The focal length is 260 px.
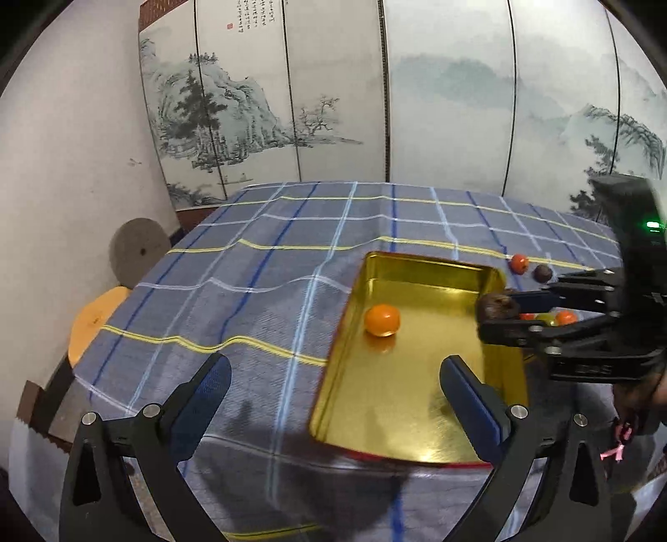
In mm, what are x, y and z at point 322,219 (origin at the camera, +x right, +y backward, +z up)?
(-24, -500, 125)

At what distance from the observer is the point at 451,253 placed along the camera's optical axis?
37.9 centimetres

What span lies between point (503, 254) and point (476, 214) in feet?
0.556

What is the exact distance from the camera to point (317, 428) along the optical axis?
0.184 meters

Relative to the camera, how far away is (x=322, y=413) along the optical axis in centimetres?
20.0

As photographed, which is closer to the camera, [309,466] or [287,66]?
[309,466]

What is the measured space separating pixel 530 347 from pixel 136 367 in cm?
40.7

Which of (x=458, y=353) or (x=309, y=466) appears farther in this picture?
(x=458, y=353)

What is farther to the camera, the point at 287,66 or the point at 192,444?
the point at 287,66

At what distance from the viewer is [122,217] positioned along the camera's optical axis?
3.783 ft

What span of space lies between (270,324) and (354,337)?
9.3 cm

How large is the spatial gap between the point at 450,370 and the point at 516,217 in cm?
59.0

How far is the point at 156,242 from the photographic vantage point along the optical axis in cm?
133.6

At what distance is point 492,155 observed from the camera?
0.763 m

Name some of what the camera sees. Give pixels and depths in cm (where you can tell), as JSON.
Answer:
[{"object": "painted screen", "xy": [417, 96], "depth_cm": 70.5}, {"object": "orange stool", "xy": [94, 319]}, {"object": "checked tablecloth", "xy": [259, 267], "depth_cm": 39.3}]

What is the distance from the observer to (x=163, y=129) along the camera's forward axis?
1.118 meters

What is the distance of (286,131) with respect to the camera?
3.550ft

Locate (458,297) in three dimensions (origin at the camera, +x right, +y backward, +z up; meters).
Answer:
(0.164, -0.310, -0.020)
